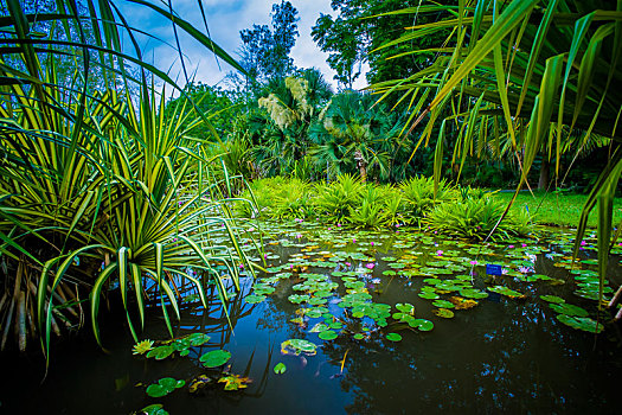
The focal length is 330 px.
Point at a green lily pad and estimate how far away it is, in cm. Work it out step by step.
Pixel: (581, 323)
Opposite edges: (557, 317), (603, 329)
Span in the image = √((603 - 557)² + (329 - 317)²) = 48 px
Physical span ≈ 28.5 cm
Depth = focal length × physical span / span in the image = 330 × 28.5 / 48 = 195.9 cm
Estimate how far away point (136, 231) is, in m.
2.05
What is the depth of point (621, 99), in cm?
157.5
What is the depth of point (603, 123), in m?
1.66
